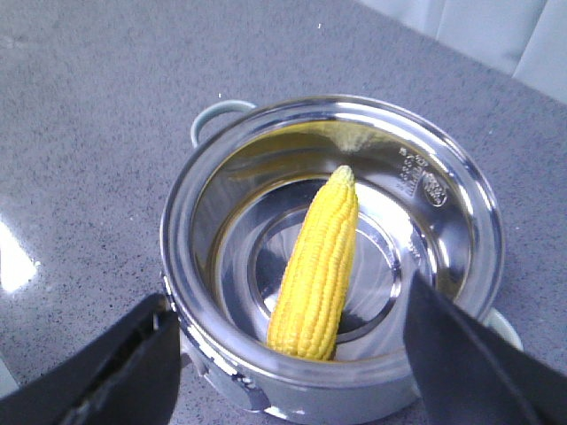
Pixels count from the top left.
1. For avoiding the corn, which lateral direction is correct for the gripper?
left
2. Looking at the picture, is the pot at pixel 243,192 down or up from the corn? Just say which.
up
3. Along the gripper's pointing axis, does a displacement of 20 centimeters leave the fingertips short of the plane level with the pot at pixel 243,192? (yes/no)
yes
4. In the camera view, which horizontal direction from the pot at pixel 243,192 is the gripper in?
right
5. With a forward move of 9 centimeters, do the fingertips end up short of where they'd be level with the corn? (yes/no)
yes
